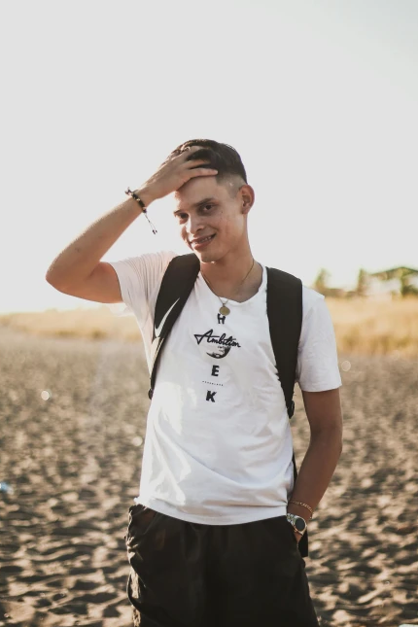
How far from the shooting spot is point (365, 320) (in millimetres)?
40642

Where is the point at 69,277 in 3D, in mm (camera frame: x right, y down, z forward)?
(-554, -143, 2571)

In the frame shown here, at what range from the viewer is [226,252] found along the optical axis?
8.63 feet

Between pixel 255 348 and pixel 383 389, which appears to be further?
pixel 383 389

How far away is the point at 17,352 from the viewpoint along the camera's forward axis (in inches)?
1581

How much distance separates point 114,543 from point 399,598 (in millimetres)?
3067

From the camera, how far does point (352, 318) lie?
42.5 meters

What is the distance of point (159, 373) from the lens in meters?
2.66

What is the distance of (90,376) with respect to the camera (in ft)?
87.7

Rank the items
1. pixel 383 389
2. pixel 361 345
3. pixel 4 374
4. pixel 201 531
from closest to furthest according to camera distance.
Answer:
1. pixel 201 531
2. pixel 383 389
3. pixel 4 374
4. pixel 361 345

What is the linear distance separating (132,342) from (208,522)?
45.8 metres

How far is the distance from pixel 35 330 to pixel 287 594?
6562 cm

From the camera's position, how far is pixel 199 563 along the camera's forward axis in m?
2.41

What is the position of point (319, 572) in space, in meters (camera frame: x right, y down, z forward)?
(1.05, 2.47, 6.21)

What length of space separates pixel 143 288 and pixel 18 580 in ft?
14.3

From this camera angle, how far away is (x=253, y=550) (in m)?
2.42

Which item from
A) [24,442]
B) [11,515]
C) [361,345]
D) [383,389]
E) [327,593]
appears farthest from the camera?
[361,345]

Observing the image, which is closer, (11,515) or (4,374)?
(11,515)

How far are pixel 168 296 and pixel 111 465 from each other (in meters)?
8.90

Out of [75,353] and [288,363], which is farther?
[75,353]

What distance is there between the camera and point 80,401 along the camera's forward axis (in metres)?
19.2

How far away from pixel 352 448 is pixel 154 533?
33.2 ft

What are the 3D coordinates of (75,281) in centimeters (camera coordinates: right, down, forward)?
(-53, -13, 258)
